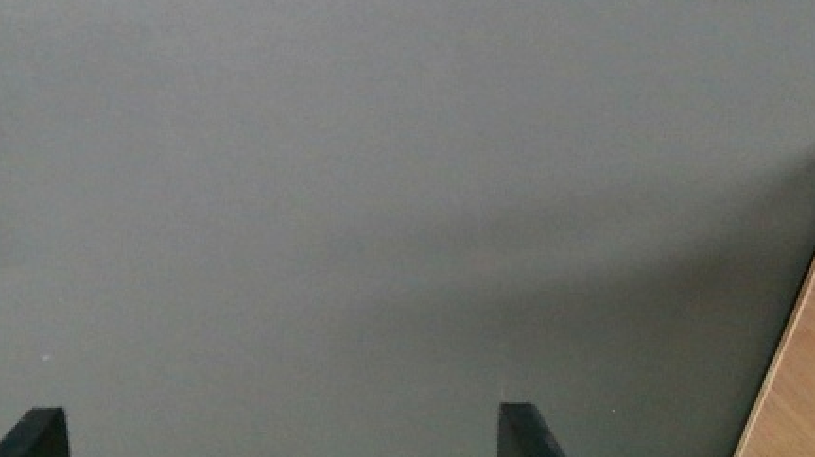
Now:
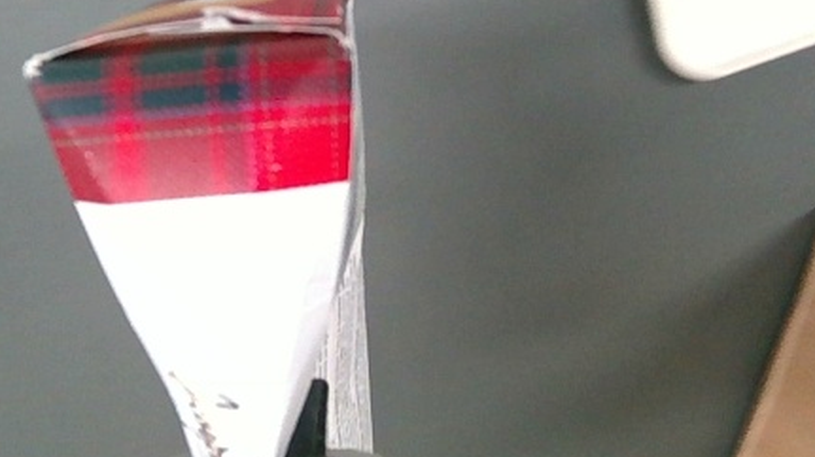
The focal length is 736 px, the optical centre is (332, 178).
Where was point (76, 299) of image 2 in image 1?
[215, 127]
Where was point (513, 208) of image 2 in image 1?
[594, 90]
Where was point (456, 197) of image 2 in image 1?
[548, 73]
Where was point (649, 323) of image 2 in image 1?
[703, 215]
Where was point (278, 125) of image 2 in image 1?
moved
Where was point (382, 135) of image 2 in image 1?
[493, 10]
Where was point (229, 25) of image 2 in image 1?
moved
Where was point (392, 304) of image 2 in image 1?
[481, 167]
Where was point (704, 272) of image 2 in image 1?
[755, 171]
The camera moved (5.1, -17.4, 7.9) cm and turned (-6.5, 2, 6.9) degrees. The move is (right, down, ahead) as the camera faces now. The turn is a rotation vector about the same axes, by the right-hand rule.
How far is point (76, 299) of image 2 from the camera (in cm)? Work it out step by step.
Same point in image 1: (215, 127)
Lens distortion: small
With the camera's turn undone = (215, 127) rotated by (6.5, -2, -6.9) degrees = (176, 58)
Parallax in y = 58 - 299 = -241 px
Pixels from centre = 58 - 178 = -120 px
Depth = (focal length · move down - pixels from centre · move ahead) / parallax = (736 · (-17.4) - (-120) · 7.9) / (-241) = (-12806.4 - (-948)) / (-241) = -11858.4 / (-241) = 49.2 cm
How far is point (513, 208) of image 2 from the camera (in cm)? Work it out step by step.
Same point in image 1: (594, 90)
Lens distortion: small
With the camera's turn undone = (594, 90) rotated by (6.5, -2, -6.9) degrees = (553, -24)
Parallax in y = -24 - 208 = -232 px
Pixels from centre = -24 - 178 = -202 px
Depth = (focal length · move down - pixels from centre · move ahead) / parallax = (736 · (-17.4) - (-202) · 7.9) / (-232) = (-12806.4 - (-1595.8)) / (-232) = -11210.6 / (-232) = 48.3 cm
